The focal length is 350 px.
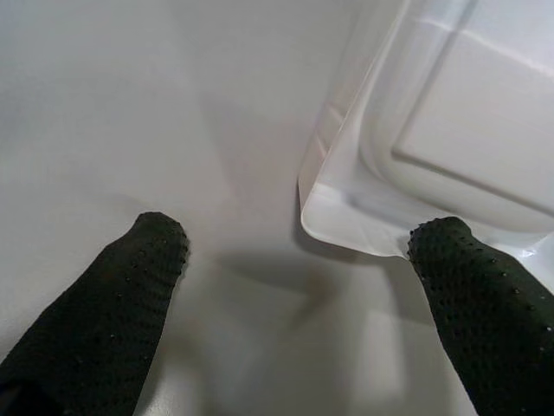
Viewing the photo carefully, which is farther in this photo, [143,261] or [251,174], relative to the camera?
[251,174]

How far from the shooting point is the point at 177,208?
103 millimetres

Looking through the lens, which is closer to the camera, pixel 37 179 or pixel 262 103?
pixel 37 179

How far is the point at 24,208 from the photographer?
0.094 meters

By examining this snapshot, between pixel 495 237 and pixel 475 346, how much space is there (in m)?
0.044

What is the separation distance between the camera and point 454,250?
77 millimetres

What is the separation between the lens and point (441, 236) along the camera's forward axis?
0.082 metres

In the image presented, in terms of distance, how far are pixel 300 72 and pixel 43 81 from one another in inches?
3.44

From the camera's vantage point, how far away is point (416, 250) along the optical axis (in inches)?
3.53

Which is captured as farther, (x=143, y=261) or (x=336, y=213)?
(x=336, y=213)

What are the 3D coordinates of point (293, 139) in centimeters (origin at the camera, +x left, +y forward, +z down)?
(-0.7, 12.2, -2.3)

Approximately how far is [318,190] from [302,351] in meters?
0.045

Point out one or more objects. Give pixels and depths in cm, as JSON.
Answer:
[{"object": "flimsy foam tray", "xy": [450, 130], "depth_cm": 7.8}]

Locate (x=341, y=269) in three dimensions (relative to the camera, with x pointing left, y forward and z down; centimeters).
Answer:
(-2.1, 10.6, 2.0)

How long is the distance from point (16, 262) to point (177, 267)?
40mm

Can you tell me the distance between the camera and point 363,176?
3.80 inches

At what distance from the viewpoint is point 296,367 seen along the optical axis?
3.64 inches

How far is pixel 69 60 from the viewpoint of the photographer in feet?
0.375
